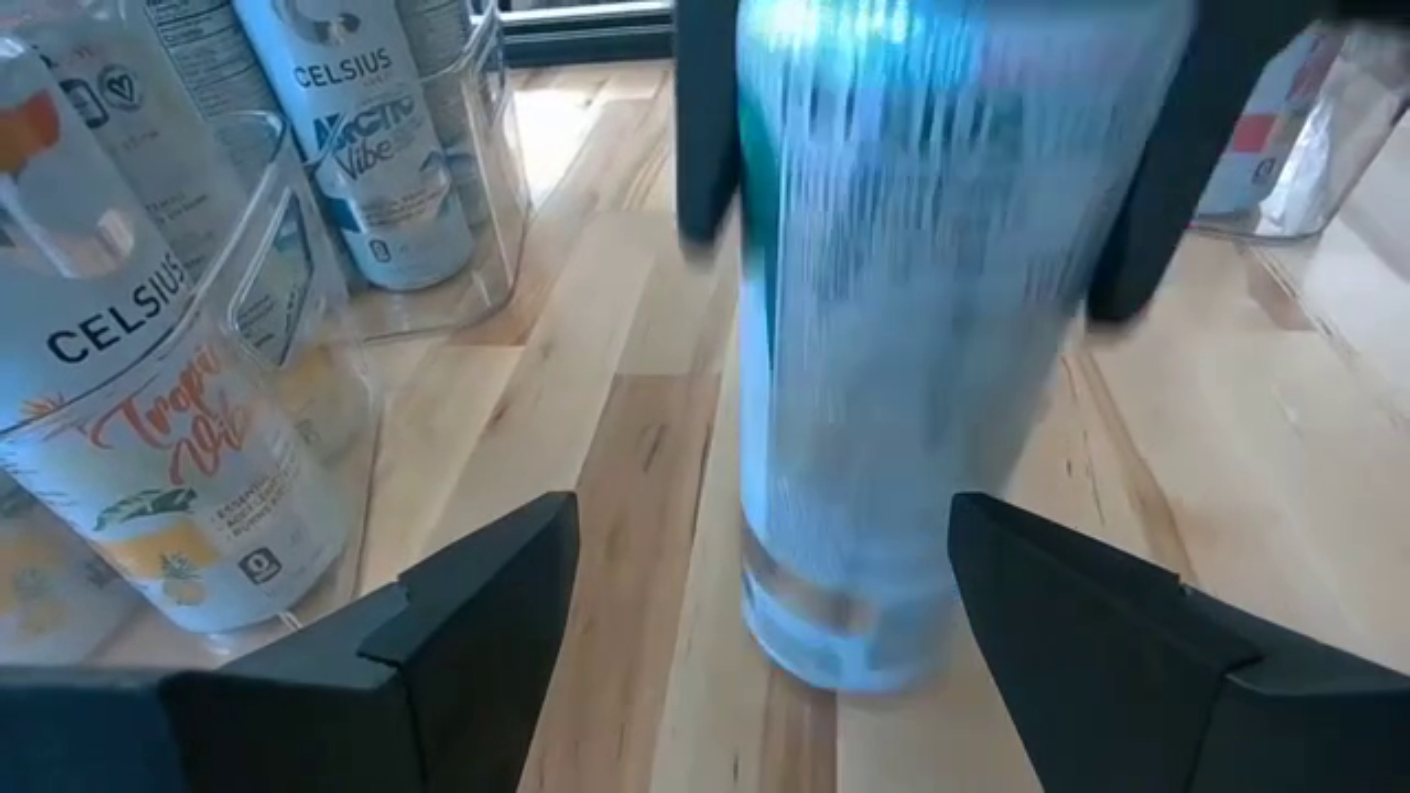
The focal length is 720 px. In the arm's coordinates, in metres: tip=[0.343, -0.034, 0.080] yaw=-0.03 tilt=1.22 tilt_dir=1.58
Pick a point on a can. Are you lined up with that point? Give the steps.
Can: at (331, 45)
Where the gripper would land if it went straight down: (793, 775)
Offset right in the picture ≈ -0.152 m
Offset up in the picture ≈ 0.221 m
Picture right, in the arm's axes = (cos(yaw), sin(yaw)) = (cos(-0.03), sin(-0.03)) = (1.000, -0.030)
Picture up, in the arm's axes = (-sin(yaw), cos(yaw)) = (0.030, 1.000)
Move = offset right × picture right + offset up × picture up = -0.152 × (1.000, -0.030) + 0.221 × (0.030, 1.000) = (-0.145, 0.226) m
Target = tip + move = (0.343, -0.034) + (-0.145, 0.226) = (0.198, 0.192) m
Distance to move = √((-0.145)² + 0.226²) = 0.269 m
Lined up (within 0.02 m)? 0.269 ≥ 0.02, so no
